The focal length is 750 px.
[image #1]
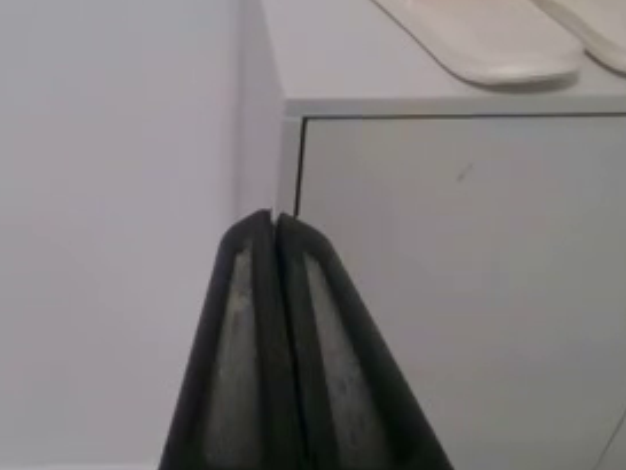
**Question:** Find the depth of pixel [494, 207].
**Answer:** about 36.2 cm

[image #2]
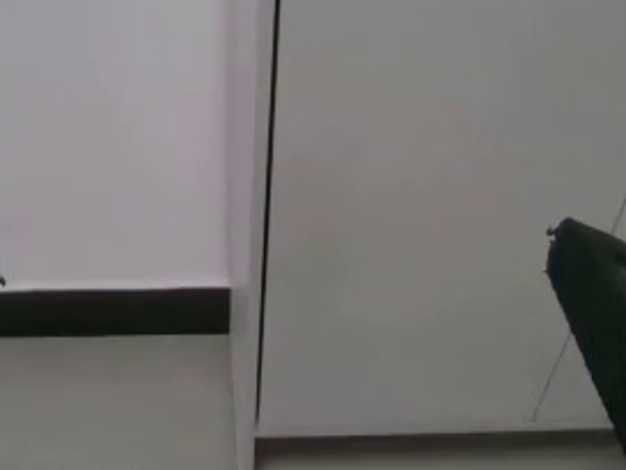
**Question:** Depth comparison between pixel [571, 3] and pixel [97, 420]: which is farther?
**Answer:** pixel [97, 420]

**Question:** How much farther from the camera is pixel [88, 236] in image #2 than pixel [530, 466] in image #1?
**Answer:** 19.9 cm

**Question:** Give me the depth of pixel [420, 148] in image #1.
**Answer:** about 33.3 cm

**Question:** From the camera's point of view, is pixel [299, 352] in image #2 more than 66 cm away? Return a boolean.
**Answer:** false

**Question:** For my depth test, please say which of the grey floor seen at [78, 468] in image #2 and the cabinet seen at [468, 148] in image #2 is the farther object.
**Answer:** the grey floor

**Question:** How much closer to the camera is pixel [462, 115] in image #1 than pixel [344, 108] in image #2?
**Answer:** 7.2 cm

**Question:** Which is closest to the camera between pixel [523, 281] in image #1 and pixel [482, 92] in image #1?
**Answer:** pixel [482, 92] in image #1

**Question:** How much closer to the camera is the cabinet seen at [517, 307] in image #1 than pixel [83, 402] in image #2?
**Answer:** 29.6 cm

